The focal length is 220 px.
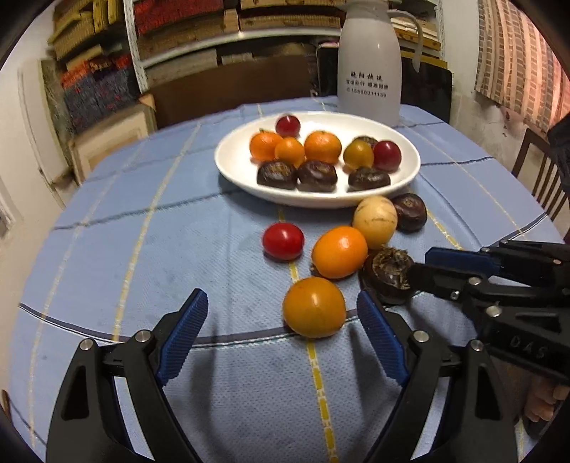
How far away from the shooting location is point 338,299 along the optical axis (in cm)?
11.7

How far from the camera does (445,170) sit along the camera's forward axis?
10.08 inches

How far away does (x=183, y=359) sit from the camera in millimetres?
75

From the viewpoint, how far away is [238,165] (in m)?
0.262

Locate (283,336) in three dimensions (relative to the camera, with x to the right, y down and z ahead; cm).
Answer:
(0.1, 6.6, 13.2)

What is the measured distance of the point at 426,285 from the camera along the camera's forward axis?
11.0cm

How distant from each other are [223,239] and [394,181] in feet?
0.636

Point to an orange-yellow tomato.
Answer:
[314,307]

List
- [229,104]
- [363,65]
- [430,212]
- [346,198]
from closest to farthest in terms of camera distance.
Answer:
[346,198] → [430,212] → [363,65] → [229,104]

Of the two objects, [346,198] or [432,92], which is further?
[432,92]

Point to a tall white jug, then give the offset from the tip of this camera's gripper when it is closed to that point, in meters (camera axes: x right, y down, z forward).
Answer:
(371, 71), offset (0.165, -0.334, 0.165)

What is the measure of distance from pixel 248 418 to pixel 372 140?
0.319 meters

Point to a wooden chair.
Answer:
(521, 155)

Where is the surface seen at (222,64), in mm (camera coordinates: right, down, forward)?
(-305, -870, 845)

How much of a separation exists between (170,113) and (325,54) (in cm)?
86.0

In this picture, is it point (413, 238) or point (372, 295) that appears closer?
point (372, 295)

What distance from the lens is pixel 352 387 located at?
0.103m

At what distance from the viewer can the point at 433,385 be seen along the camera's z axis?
44mm

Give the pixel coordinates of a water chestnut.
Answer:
[410,213]

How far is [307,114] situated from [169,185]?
10.03 inches

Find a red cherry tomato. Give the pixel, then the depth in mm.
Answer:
[283, 241], 159 mm

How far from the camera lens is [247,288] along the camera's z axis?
0.160m

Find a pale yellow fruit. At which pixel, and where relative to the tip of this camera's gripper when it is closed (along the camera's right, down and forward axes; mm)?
[375,222], offset (68, -44, 18)
